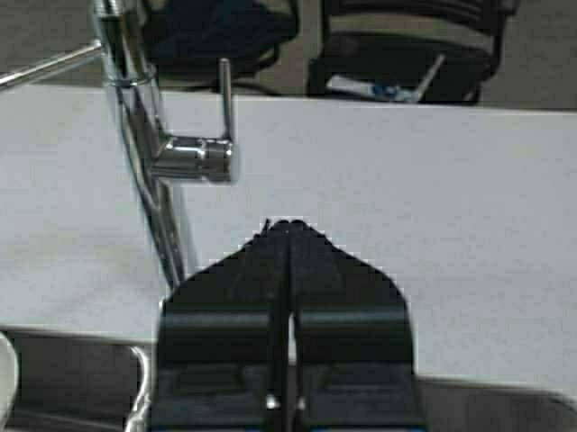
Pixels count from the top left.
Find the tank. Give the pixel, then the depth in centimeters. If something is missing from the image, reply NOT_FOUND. NOT_FOUND
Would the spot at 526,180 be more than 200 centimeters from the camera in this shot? no
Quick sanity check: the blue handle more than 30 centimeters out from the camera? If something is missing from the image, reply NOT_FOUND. NOT_FOUND
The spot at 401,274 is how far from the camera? approx. 59.9 centimeters
